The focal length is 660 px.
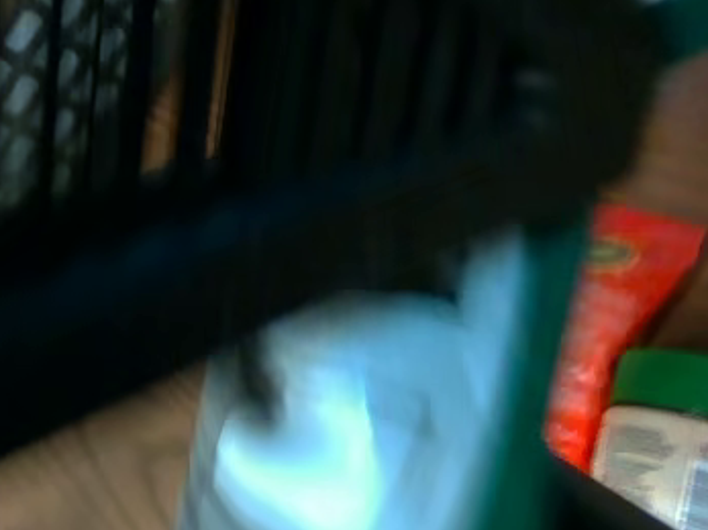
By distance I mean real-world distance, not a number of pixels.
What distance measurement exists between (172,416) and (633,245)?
0.288 m

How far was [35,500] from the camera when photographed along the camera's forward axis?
0.446 meters

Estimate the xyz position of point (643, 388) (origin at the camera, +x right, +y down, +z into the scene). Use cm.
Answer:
(11.2, 4.9, 28.8)

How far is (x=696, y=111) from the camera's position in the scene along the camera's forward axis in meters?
0.377

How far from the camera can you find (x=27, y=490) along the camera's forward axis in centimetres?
45.2

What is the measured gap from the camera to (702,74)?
0.382 m

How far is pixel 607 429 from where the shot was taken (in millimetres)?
292

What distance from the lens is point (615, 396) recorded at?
0.298 meters

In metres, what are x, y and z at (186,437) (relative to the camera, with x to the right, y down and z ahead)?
(-0.109, 0.113, 0.421)

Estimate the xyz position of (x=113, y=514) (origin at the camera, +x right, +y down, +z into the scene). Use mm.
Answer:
(-159, 167, 419)

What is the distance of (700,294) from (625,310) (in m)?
0.048

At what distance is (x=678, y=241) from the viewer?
0.343 meters

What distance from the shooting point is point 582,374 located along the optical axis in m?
0.317

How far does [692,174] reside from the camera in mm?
367
